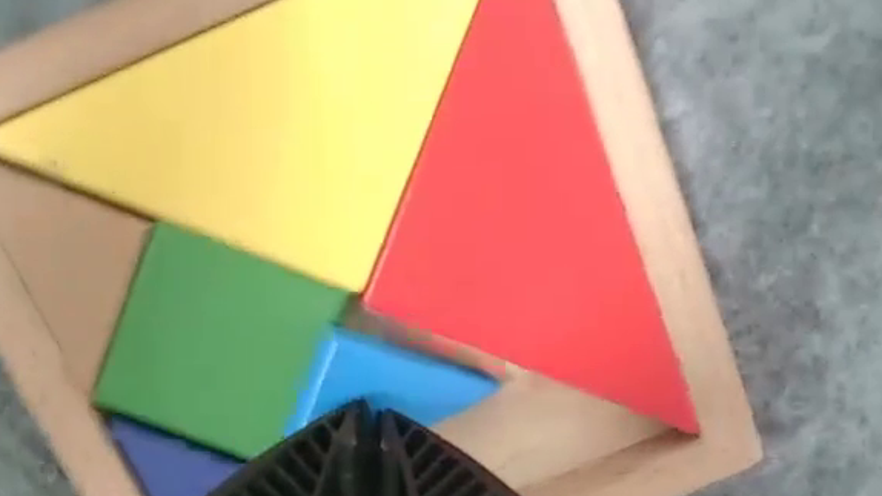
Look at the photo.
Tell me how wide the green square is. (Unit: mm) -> 33 mm
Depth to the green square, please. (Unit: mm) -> 121 mm
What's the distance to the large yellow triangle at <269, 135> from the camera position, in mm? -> 116 mm
